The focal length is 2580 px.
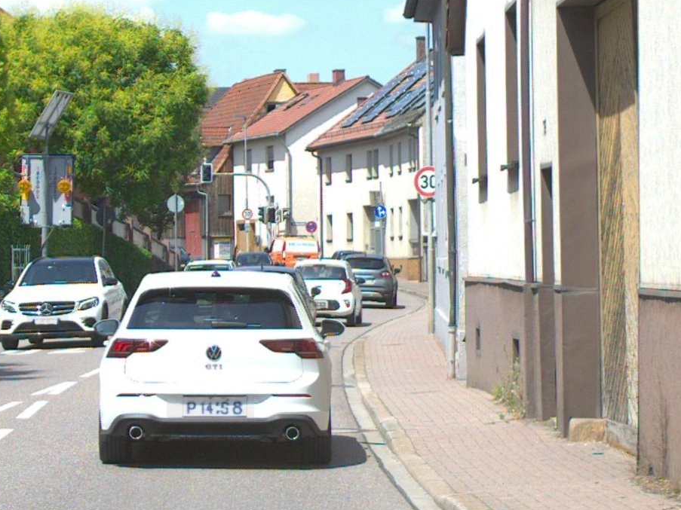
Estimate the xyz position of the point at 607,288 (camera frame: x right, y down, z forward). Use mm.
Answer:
(2092, 268, 20408)

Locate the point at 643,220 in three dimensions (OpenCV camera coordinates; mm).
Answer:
(2278, -258, 19562)

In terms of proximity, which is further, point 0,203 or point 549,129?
point 0,203

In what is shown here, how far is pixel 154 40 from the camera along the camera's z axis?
7569cm

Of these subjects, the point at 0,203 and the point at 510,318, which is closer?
the point at 510,318

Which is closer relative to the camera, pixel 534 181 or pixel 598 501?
pixel 598 501

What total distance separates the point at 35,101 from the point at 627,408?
41.2m

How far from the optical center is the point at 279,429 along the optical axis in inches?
718

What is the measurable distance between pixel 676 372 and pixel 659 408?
127 inches

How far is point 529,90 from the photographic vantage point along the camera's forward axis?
25.2 metres

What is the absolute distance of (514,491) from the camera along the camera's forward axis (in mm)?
16683

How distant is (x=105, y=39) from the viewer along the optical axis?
246 ft

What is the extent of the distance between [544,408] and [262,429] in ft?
15.7

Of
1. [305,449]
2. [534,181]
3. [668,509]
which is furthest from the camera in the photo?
[534,181]

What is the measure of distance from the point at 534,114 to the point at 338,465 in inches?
280

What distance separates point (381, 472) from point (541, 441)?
2.29 meters

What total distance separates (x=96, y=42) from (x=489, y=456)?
187 ft

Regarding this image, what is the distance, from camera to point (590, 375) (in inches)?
804

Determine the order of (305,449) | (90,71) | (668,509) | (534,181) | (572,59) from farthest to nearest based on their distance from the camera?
(90,71)
(534,181)
(572,59)
(305,449)
(668,509)

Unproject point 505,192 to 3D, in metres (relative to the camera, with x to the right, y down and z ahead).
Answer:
(1.79, -0.67, 28.18)

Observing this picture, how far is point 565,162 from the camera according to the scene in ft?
71.7

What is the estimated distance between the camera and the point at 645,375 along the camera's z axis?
64.5ft

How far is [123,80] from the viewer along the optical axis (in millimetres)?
74784
